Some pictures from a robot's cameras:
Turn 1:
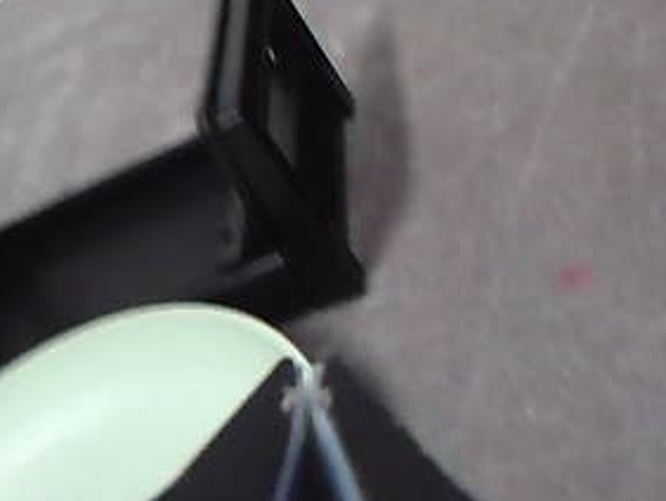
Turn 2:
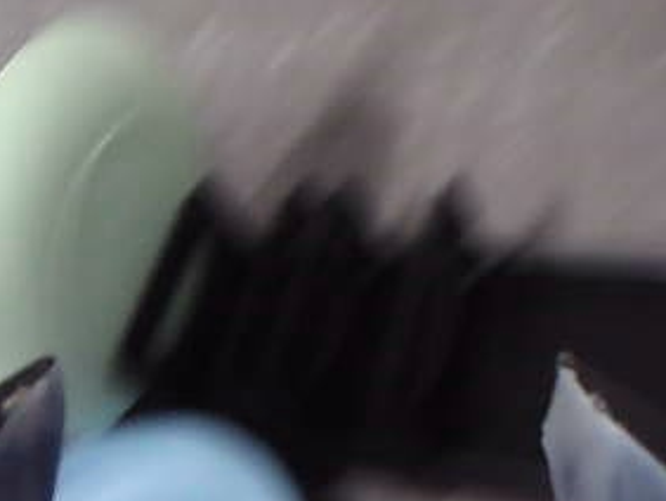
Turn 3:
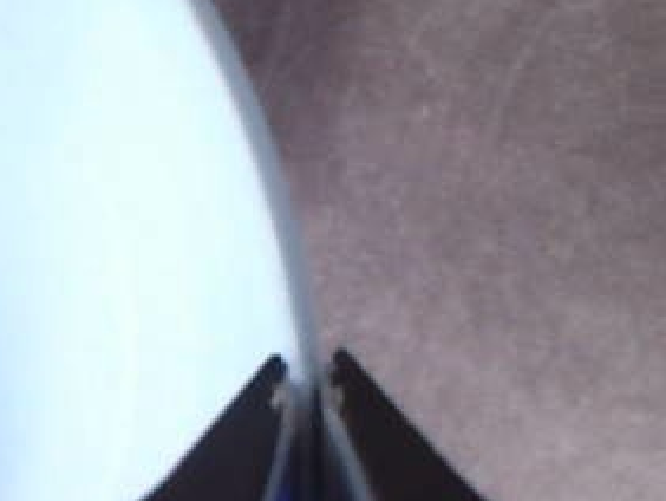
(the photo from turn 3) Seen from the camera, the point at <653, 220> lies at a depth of 294 mm.
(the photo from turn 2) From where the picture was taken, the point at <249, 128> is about 642 mm away.
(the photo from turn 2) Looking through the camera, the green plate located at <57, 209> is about 416 mm away.
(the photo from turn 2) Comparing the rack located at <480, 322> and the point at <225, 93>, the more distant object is the point at <225, 93>.
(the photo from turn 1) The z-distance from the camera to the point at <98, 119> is 555 mm.
